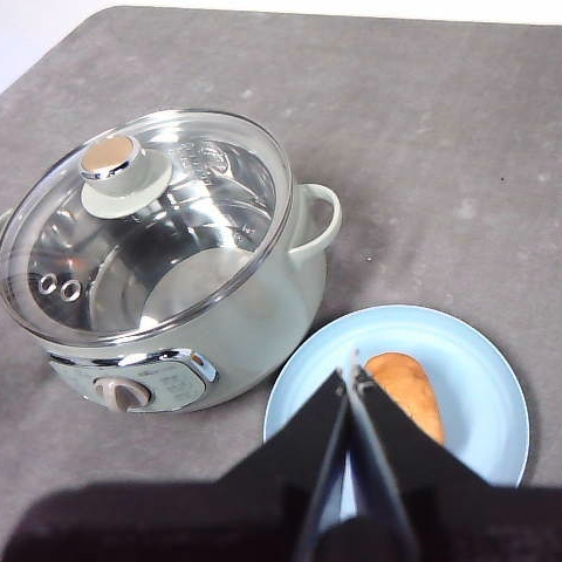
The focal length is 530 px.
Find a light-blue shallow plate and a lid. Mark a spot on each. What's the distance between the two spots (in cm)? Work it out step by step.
Light-blue shallow plate: pixel (477, 389), depth ≈ 42.8 cm
Lid: pixel (155, 219), depth ≈ 51.2 cm
Offset in the image plane ≈ 32.6 cm
Depth offset = 51.2 - 42.8 = 8.4 cm
Distance = sqrt(offset in the image plane^2 + depth offset^2) = sqrt(32.6^2 + 8.4^2) = 33.7 cm
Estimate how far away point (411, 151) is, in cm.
60.9
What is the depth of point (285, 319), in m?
0.424
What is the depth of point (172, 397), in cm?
38.9
